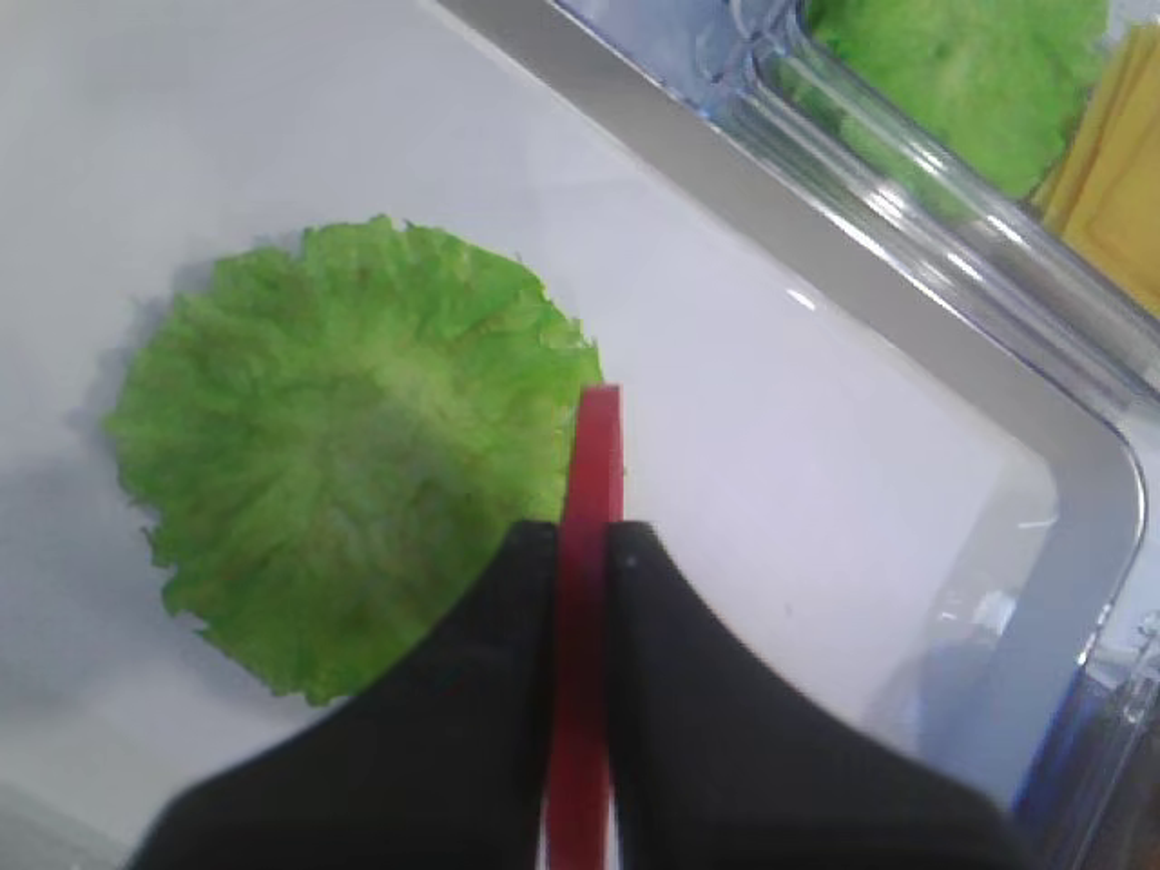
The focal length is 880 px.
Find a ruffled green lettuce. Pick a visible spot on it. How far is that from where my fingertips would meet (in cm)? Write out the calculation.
Where the fingertips would meet: at (582, 588), depth ≈ 12.2 cm
Ruffled green lettuce: at (336, 425), depth ≈ 21.8 cm
Forward = object depth − fingertip depth = 21.8 − 12.2 = 9.6 cm
Right of the fingertips ≈ -6.1 cm
Down from the fingertips ≈ -2.1 cm
Total distance = √(forward² + right² + down²) = √(9.6² + (-6.1)² + (-2.1)²) = 11.6 cm
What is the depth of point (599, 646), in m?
0.109
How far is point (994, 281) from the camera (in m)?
0.252
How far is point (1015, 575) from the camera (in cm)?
28.7
